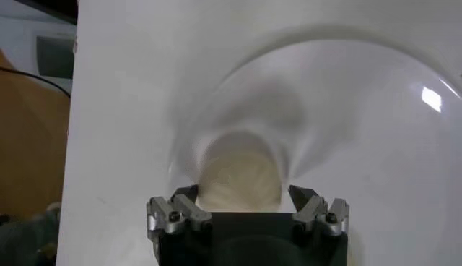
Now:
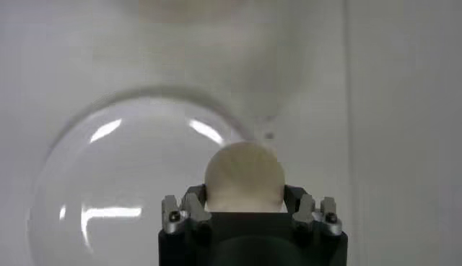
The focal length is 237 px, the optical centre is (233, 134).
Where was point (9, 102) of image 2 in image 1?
[149, 40]
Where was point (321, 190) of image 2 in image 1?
out of view
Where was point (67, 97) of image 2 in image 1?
[218, 40]
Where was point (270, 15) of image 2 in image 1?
out of view
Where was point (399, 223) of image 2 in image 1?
out of view
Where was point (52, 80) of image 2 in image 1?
[202, 14]
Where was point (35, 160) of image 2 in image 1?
[172, 121]
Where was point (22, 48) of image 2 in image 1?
out of view
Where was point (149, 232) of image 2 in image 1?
hidden
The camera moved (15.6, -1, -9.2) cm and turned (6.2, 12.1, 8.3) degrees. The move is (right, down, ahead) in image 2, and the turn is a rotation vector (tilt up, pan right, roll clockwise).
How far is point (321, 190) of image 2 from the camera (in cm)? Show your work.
Match in image 1: out of view, so can't triangulate
Estimated depth ≈ 38.7 cm
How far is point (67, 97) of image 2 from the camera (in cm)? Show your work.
Match in image 1: (218, 40)
Lens distortion: small
Without the rotation = (218, 40) rotated by (-6.2, -12.1, -8.3) degrees = (156, 72)
Disparity in x = 156 - 67 = 89 px
Pixels from centre = 156 - 233 = -77 px
Depth = (focal length * move right - pixels from centre * move ahead) / disparity = (237 * 15.6 - (-77) * (-9.2)) / 89 = (3697.2 - 708.4) / 89 = 2988.8 / 89 = 33.6 cm
